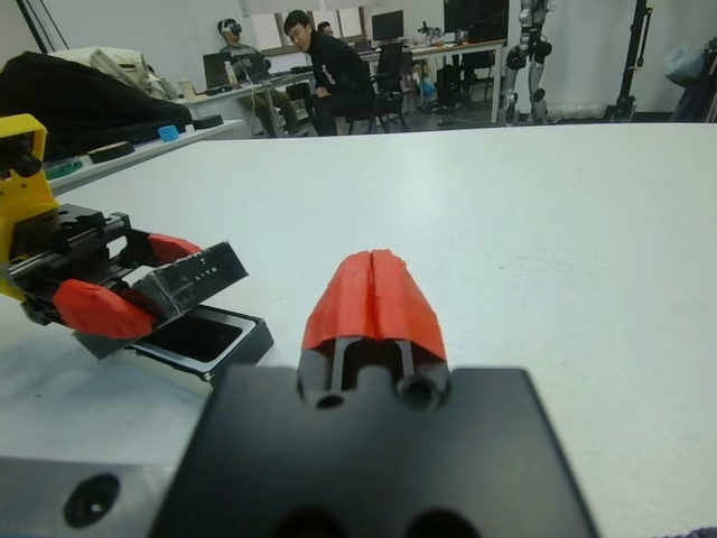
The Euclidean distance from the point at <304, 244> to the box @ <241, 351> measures 16.2 cm.
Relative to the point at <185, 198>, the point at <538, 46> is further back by 195.6 cm.
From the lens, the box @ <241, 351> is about 19.4 cm away.
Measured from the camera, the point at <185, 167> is 73.4 cm away.
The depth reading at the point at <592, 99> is 274.6 cm.
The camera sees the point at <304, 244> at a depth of 33.4 cm.
